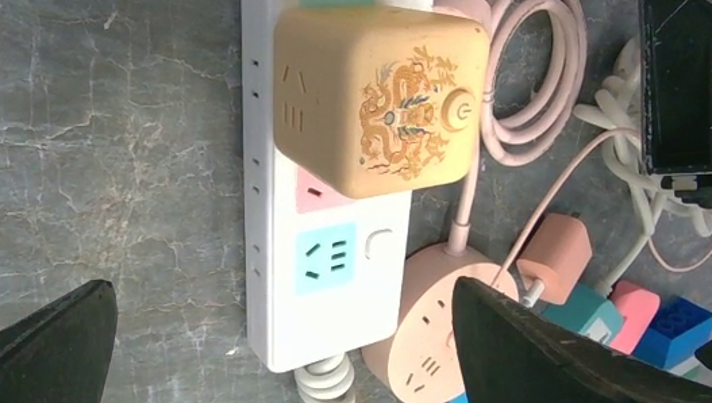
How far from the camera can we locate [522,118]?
1.119 ft

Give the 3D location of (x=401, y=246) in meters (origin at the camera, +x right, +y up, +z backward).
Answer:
(0.022, -0.023, -0.298)

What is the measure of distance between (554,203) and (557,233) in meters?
0.03

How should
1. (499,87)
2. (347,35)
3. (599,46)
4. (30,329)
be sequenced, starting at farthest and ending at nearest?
(599,46) > (499,87) > (347,35) > (30,329)

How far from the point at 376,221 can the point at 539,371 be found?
0.606 feet

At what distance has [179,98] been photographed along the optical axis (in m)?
0.24

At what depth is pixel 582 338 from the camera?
105 millimetres

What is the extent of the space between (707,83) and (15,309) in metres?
0.29

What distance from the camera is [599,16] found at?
363mm

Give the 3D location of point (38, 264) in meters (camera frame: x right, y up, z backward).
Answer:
(-0.132, -0.026, -0.228)

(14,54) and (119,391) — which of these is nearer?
(14,54)

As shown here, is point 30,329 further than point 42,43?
No

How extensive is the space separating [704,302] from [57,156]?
2.004 feet

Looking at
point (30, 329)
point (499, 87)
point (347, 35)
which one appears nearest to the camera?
point (30, 329)

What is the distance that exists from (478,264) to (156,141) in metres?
0.19

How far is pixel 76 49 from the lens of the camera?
0.21 meters

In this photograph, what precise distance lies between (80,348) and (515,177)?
1.006 ft

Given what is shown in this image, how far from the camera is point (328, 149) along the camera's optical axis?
0.629 feet

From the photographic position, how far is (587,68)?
0.37 meters

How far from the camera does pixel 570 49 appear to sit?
1.123ft

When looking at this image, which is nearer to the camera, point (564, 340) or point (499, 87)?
point (564, 340)

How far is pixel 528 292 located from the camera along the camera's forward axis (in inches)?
15.15

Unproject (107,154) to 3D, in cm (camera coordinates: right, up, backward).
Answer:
(-10.1, 1.9, -22.9)
